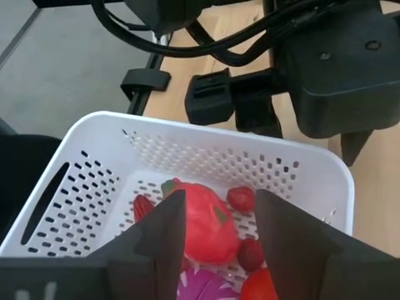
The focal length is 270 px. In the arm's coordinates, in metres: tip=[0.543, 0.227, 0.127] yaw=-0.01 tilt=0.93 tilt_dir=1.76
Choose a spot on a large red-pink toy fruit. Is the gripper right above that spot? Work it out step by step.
Large red-pink toy fruit: at (205, 223)
Going straight down, the gripper lands at: (249, 250)
Offset right in the image ≈ -0.027 m
Offset up in the image ≈ 0.016 m
Image right, in the arm's axes = (cos(yaw), sin(yaw)) = (cos(-0.01), sin(-0.01)) = (1.000, -0.010)
Image up, in the arm's axes = (-sin(yaw), cos(yaw)) = (0.010, 1.000)
Move = offset right × image right + offset up × image up = -0.027 × (1.000, -0.010) + 0.016 × (0.010, 1.000) = (-0.027, 0.016) m
New position = tip + move = (0.543, 0.227) + (-0.027, 0.016) = (0.516, 0.243) m
Length of the move = √((-0.027)² + 0.016²) = 0.031 m
Lined up (within 0.02 m)? 0.031 ≥ 0.02, so no
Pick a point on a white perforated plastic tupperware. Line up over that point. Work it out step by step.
White perforated plastic tupperware: at (102, 187)
Going straight down, the gripper lands at: (249, 250)
Offset right in the image ≈ -0.126 m
Offset up in the image ≈ 0.058 m
Image right, in the arm's axes = (cos(yaw), sin(yaw)) = (cos(-0.01), sin(-0.01)) = (1.000, -0.010)
Image up, in the arm's axes = (-sin(yaw), cos(yaw)) = (0.010, 1.000)
Move = offset right × image right + offset up × image up = -0.126 × (1.000, -0.010) + 0.058 × (0.010, 1.000) = (-0.125, 0.059) m
New position = tip + move = (0.543, 0.227) + (-0.125, 0.059) = (0.418, 0.286) m
Length of the move = √((-0.125)² + 0.059²) = 0.138 m
Lined up before the move (within 0.02 m)? 0.138 ≥ 0.02, so no
